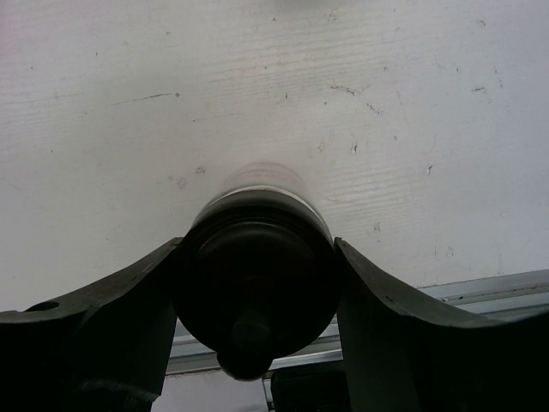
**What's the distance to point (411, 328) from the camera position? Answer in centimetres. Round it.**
about 7 centimeters

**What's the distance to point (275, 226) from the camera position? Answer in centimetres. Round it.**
about 11 centimeters

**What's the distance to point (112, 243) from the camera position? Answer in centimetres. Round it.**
about 23 centimeters

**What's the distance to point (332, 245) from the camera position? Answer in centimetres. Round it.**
about 12 centimeters

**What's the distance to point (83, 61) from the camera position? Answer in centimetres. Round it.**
about 20 centimeters

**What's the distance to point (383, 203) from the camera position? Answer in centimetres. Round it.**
about 22 centimeters

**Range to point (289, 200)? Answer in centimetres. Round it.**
about 13 centimeters

